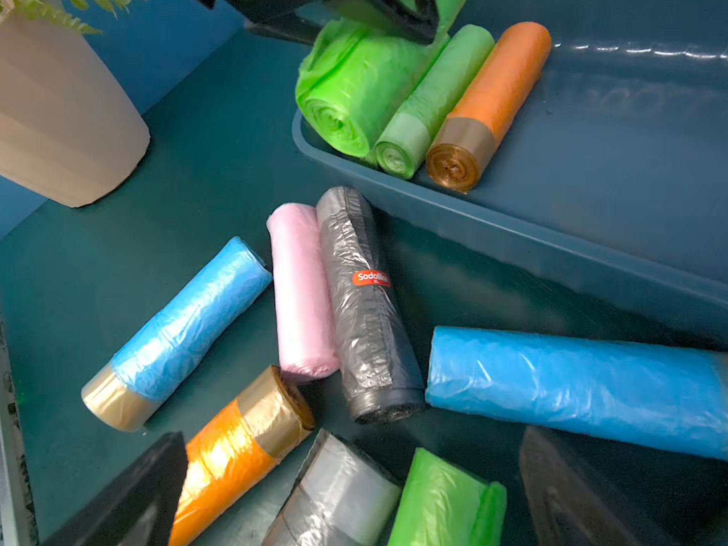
Input: If a robot asked for the item further right, in the camera's view, chose wrongly, which did it take, the green roll at 446,535 or the pink roll at 303,307?
[A] the pink roll [B] the green roll
Output: A
Input: Once the picture is given a quarter turn to the left, is the orange roll at 477,125 positioned lower or higher than the pink roll at 303,307?
[A] higher [B] lower
Output: A
Input: If this photo were converted to a disparity image with closer points shown lighter, which would be lighter, the orange roll at 477,125 or the green roll at 446,535?
[A] the green roll [B] the orange roll
Output: A
Input: Pick true or false: in the wrist camera view, the gripper is to the left of the orange roll at 477,125.
[A] false [B] true
Output: B
